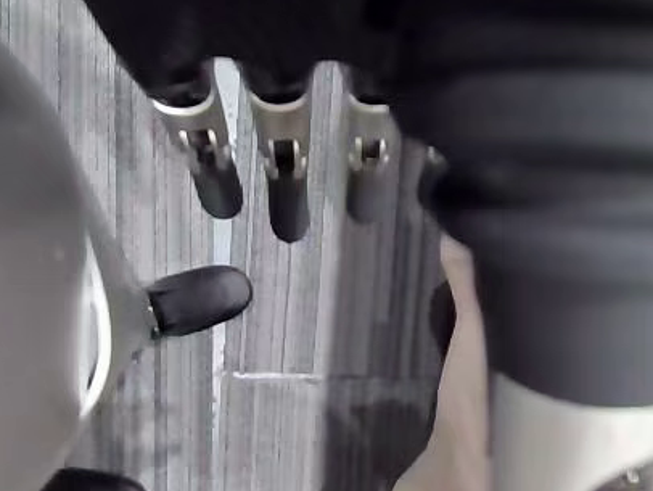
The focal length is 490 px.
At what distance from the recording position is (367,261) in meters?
0.641

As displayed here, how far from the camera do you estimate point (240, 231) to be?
0.594 meters

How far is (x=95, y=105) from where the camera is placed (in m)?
0.554

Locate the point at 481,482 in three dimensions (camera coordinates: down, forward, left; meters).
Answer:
(0.195, 0.378, -0.129)

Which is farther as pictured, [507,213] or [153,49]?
[153,49]

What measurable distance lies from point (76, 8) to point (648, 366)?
646 millimetres

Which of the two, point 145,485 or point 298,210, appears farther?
point 145,485

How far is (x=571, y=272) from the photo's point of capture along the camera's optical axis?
0.200ft

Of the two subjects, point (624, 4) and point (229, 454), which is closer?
point (624, 4)

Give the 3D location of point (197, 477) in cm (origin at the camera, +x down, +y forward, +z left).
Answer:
(28.1, 56.3, 15.7)

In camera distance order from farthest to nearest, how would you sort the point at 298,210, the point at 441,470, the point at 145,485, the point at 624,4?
the point at 145,485
the point at 441,470
the point at 298,210
the point at 624,4

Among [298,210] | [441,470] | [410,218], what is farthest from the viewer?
[410,218]

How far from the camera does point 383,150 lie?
148mm

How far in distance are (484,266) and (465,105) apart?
0.071 ft

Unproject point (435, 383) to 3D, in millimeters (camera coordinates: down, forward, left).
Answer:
(195, 661, -154)

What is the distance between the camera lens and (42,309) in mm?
185

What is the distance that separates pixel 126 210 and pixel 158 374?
0.627ft

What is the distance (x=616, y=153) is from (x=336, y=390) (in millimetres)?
596

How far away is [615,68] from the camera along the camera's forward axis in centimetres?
5.5

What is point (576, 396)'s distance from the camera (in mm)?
67

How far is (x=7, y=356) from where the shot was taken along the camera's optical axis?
0.546ft

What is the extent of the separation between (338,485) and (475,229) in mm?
633
